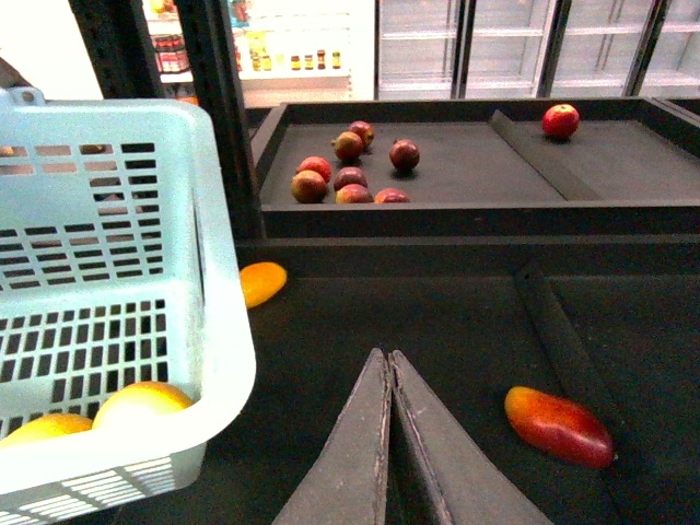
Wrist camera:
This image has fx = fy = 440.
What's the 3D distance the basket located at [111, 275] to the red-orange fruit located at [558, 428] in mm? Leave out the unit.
500

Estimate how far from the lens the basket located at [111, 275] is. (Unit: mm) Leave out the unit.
422

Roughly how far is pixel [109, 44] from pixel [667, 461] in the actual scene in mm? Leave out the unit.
889

